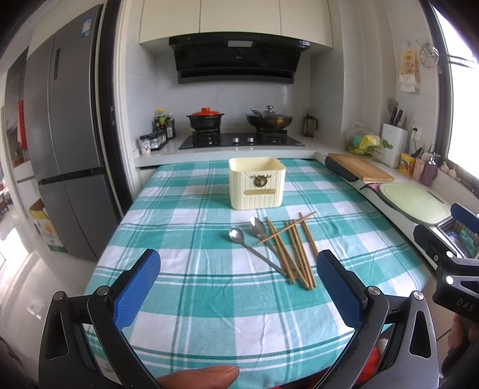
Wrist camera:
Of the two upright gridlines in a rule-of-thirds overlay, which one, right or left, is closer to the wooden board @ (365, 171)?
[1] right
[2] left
1
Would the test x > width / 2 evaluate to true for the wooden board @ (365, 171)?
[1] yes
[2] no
1
